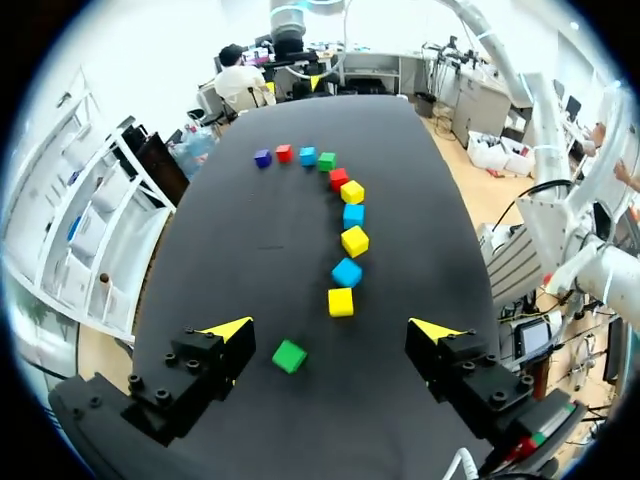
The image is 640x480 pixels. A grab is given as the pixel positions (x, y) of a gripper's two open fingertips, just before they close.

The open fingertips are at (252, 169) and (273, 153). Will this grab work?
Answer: Yes

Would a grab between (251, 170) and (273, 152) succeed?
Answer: Yes

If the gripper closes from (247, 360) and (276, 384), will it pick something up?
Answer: No

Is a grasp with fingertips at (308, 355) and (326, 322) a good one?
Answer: No

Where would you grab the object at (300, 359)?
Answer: [[276, 345], [308, 367]]

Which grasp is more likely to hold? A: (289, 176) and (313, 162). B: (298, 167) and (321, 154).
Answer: B

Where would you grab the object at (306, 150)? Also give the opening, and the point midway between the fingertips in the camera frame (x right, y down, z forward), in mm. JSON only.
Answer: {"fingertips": [[297, 161], [320, 158]], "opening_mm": 54, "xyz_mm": [-47, -196, 456]}

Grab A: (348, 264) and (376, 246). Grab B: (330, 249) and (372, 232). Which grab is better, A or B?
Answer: B

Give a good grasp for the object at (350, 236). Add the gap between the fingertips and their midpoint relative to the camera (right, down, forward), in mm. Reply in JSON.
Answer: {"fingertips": [[343, 228], [366, 264]], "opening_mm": 74, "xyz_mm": [38, 1, 328]}

